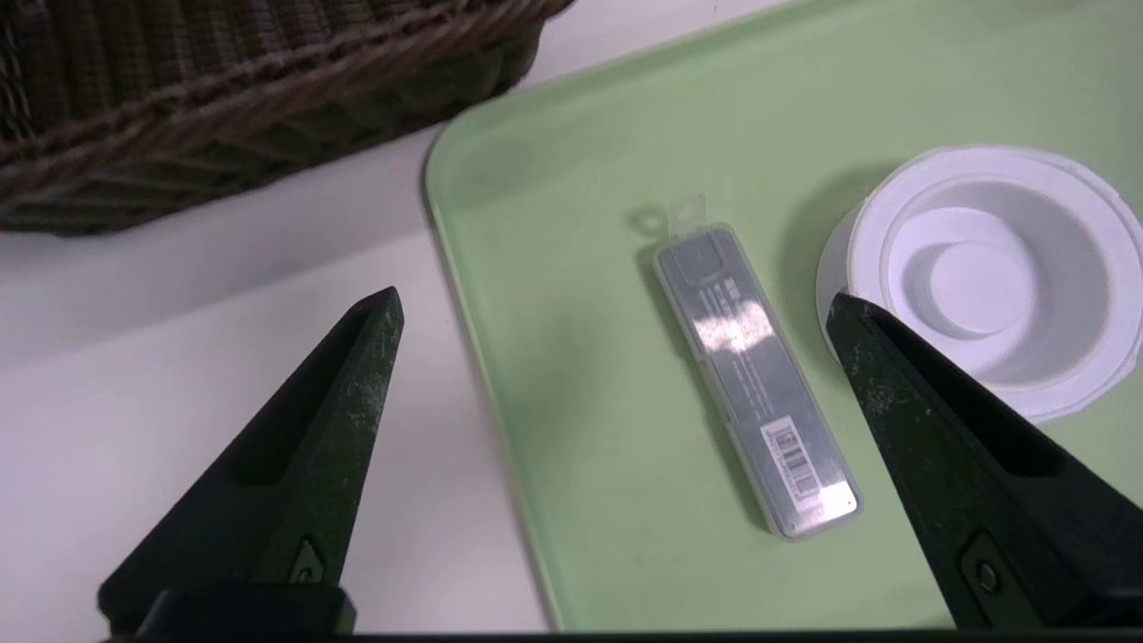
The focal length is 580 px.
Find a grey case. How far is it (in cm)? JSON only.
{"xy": [755, 374], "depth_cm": 22.4}
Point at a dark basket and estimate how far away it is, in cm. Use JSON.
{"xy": [178, 99], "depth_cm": 16.9}
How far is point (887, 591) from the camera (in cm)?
22.0
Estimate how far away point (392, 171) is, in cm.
27.0
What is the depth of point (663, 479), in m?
0.234
